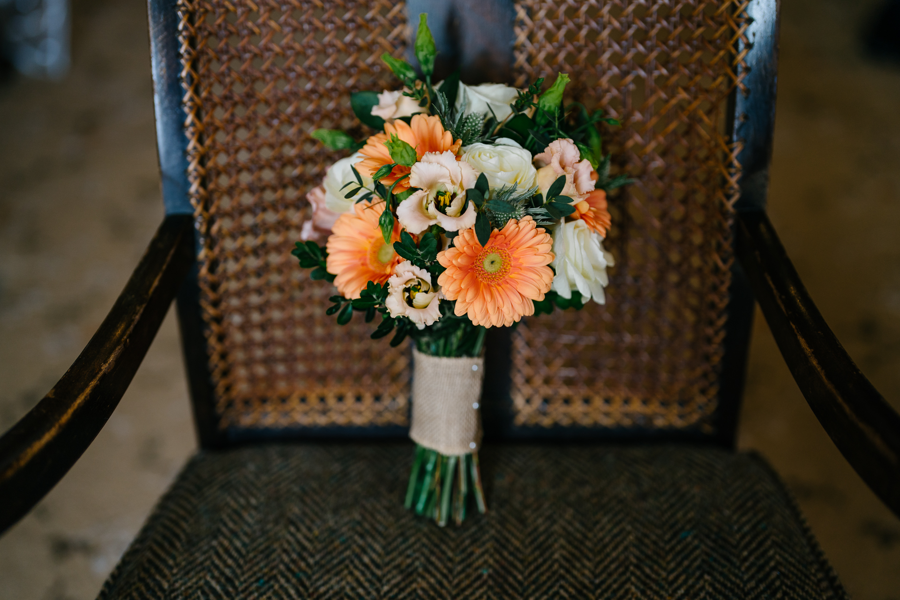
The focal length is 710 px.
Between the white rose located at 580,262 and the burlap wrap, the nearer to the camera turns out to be the white rose.
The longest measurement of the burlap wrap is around 8 cm.
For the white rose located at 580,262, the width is 6 cm.
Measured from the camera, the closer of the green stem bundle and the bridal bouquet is the bridal bouquet.
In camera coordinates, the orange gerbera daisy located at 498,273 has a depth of 50 cm.
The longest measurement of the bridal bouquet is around 36 cm.
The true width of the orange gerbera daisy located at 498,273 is 8 cm.
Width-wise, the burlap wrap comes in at 6 cm.
